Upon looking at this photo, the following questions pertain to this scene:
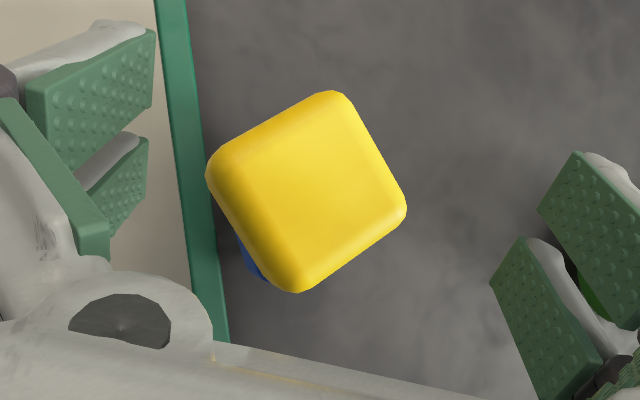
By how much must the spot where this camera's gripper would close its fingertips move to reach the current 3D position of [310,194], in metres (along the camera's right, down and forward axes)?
(-0.011, 0.006, 0.025)

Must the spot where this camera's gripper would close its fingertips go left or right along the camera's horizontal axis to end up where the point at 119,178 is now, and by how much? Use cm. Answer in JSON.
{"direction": "left", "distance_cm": 5.7}

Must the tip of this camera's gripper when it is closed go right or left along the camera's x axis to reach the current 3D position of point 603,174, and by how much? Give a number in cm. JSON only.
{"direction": "right", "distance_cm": 6.2}

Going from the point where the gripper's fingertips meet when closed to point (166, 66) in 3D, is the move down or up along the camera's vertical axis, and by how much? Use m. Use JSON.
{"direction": "up", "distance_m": 0.058}

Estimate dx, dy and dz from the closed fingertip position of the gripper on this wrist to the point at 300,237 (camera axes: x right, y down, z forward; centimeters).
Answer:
(-1.4, 2.0, 2.4)

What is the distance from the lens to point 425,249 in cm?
28.4

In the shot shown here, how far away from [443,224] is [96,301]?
0.883ft

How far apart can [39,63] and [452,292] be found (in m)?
0.264

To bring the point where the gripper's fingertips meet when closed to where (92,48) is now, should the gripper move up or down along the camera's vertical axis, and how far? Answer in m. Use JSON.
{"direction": "up", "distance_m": 0.022}

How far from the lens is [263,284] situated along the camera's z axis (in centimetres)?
25.1

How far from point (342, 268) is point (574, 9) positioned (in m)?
0.263

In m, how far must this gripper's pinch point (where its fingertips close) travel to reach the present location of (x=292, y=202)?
0.030

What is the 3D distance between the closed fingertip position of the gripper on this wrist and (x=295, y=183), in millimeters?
29

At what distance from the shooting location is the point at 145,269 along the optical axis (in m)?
1.048

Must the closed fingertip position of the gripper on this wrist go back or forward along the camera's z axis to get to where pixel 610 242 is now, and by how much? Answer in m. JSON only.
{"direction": "back", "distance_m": 0.028}

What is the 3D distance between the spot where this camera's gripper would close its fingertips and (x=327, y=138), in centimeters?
3.2

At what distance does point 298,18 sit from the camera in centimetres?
26.5

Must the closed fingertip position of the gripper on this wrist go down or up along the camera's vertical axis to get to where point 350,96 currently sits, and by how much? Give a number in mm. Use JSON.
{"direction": "up", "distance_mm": 56}

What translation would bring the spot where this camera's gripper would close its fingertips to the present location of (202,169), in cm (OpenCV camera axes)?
(-6.6, -0.8, 9.5)

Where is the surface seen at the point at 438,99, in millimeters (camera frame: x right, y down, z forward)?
(78, -66, 293)
